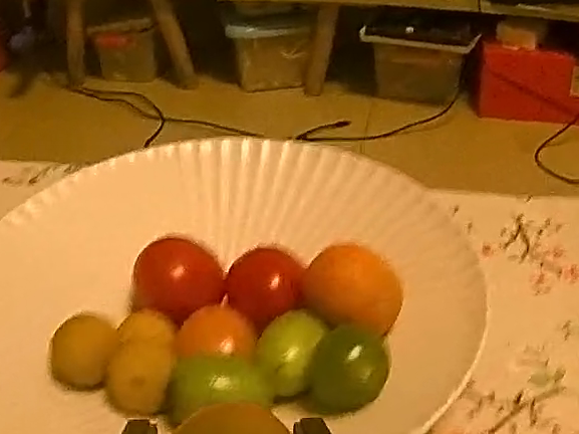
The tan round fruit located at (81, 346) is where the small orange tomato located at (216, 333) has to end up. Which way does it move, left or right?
left
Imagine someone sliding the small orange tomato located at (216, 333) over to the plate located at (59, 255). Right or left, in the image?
left
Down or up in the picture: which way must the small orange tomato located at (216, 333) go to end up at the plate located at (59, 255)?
up
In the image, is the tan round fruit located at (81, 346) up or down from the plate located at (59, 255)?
down
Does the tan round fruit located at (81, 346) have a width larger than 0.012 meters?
Yep
